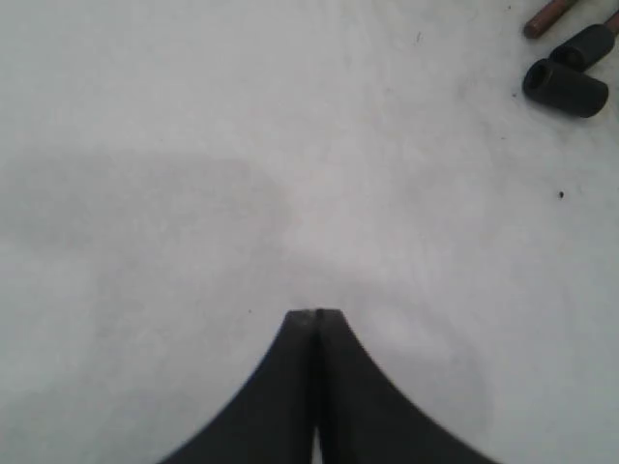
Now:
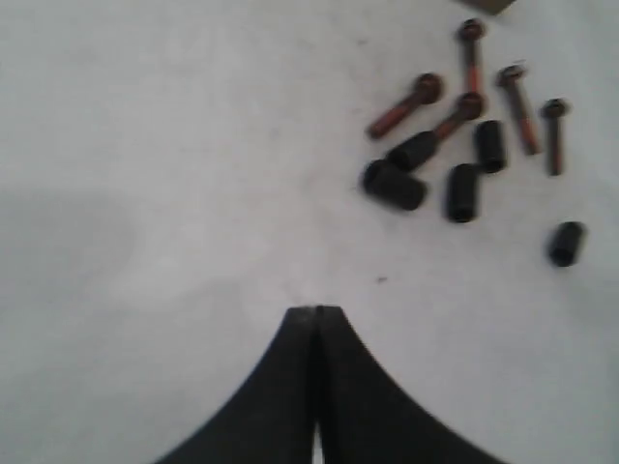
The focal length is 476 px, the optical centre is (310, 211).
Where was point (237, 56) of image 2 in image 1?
out of view
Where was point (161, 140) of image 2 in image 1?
[350, 33]
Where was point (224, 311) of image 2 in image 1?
[425, 211]
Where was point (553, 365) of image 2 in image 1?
out of view
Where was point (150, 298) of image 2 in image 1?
[352, 194]
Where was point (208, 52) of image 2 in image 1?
out of view
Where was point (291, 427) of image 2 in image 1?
on the gripper
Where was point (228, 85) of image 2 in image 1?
out of view
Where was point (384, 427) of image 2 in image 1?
on the gripper
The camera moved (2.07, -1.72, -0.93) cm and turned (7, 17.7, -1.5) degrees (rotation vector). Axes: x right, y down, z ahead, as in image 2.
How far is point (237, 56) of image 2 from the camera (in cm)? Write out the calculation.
Match in image 1: out of view, so can't triangulate
Depth: about 24.9 cm
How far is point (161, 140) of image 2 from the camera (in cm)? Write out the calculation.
Match in image 1: (350, 33)
Lens distortion: small
Without the rotation = (350, 33) rotated by (-7, -17.7, 1.5) degrees = (206, 93)
Shift in y = 93 - 140 = -47 px
Pixels from centre = 93 - 211 = -118 px
Depth = (focal length * move down - pixels from centre * move ahead) / shift = (476 * (-1.72) - (-118) * (-0.93)) / (-47) = (-818.72 - 109.74) / (-47) = -928.46 / (-47) = 19.8 cm
